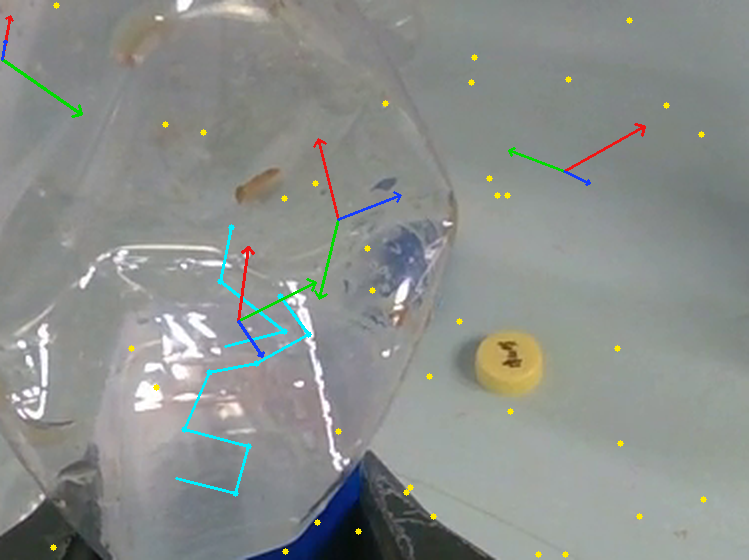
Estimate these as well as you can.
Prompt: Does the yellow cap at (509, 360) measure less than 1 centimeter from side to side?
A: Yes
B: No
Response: B

